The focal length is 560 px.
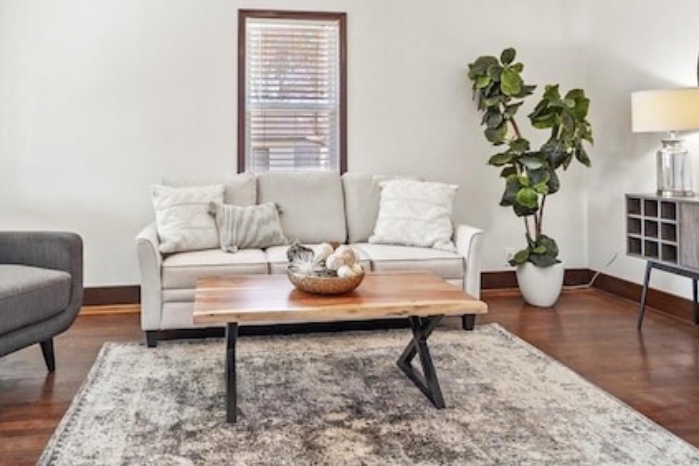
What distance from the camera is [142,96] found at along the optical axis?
4002mm

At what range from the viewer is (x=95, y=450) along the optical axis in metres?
2.01

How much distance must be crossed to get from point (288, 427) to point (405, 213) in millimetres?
1964

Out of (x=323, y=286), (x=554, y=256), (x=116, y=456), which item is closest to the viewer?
(x=116, y=456)

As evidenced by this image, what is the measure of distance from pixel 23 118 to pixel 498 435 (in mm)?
3657

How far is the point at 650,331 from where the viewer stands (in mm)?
3742

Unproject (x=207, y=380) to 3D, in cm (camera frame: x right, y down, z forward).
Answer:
(-69, 71, 270)

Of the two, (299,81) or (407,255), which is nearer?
(407,255)

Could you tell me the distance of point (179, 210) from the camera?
3.55 metres

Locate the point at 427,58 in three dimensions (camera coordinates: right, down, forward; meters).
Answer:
(0.61, -1.39, 4.53)

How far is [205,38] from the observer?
4073mm

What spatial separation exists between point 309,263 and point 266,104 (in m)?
2.10

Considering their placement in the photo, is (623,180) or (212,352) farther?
(623,180)

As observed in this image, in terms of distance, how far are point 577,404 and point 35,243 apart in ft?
8.87

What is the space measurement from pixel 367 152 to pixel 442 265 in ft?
4.19

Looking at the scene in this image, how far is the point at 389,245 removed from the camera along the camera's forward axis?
3.83m

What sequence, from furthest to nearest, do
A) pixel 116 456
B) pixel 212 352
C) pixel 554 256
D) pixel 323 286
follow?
1. pixel 554 256
2. pixel 212 352
3. pixel 323 286
4. pixel 116 456

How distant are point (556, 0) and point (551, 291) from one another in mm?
2411

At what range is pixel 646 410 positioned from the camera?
256 cm

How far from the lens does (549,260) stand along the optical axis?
13.9ft

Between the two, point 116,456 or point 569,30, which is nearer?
point 116,456

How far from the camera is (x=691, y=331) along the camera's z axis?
3776mm

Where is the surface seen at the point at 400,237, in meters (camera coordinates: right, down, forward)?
(0.33, 0.02, 3.84)
